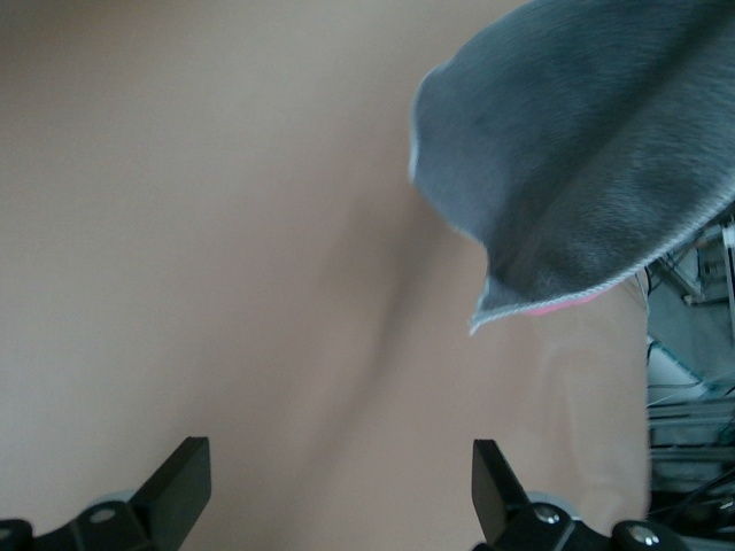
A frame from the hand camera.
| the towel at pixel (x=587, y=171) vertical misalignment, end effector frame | up 12.2cm |
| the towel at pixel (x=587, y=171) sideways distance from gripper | right 15.2cm |
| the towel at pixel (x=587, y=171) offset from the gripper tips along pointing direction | 13.7cm |
